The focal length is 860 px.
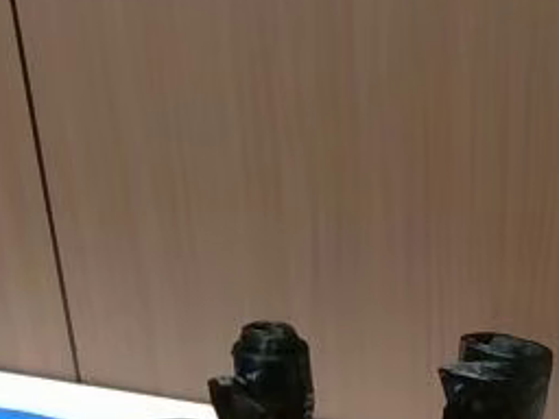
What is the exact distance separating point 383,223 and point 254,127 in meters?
0.12

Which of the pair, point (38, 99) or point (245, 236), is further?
point (38, 99)

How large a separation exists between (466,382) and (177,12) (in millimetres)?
371

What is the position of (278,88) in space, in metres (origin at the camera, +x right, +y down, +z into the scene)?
(0.002, -0.084, 0.626)

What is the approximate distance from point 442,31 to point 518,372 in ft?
0.85

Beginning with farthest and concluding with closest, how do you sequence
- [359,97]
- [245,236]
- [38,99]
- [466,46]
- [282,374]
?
[38,99], [245,236], [359,97], [466,46], [282,374]

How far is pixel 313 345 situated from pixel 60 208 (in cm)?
23.9

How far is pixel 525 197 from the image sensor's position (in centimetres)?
56.2

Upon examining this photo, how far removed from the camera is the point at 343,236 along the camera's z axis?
0.63 m

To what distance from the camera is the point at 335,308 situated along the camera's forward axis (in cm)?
65.1

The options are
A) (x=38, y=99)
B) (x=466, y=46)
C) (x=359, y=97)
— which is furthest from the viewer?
(x=38, y=99)

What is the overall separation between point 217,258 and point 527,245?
9.62 inches

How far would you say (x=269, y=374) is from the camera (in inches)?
17.00

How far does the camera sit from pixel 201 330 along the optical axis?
711 mm

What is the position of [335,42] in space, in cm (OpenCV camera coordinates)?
(3.9, -11.1, 59.8)

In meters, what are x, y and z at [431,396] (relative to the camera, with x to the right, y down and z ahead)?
(0.114, 0.141, 0.632)

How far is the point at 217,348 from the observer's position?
0.71 metres

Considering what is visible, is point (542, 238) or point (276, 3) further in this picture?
point (276, 3)

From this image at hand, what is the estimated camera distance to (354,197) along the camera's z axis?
620 mm

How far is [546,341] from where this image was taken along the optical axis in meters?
0.58

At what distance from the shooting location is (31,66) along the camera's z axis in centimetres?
71.8

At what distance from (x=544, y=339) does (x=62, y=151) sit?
40.5 centimetres

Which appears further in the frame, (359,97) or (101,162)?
(101,162)
